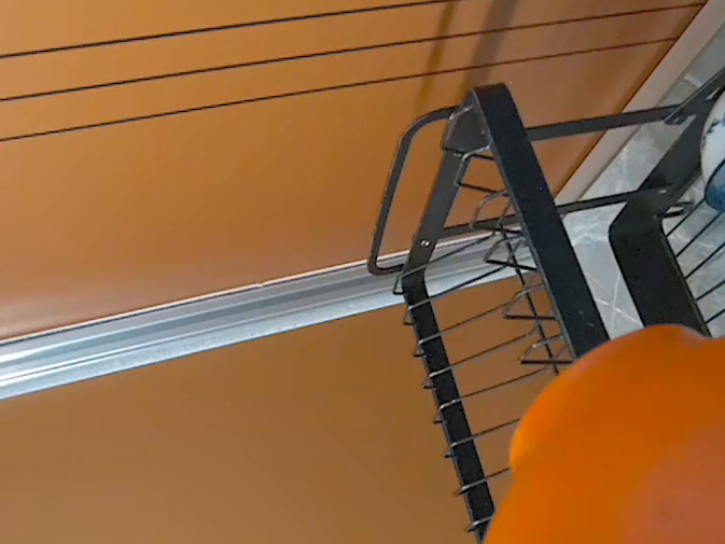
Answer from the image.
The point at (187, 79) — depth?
About 466 millimeters.

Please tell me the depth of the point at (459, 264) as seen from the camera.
About 870 millimeters.

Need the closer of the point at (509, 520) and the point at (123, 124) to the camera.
The point at (509, 520).

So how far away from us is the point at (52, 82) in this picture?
About 435 millimeters.

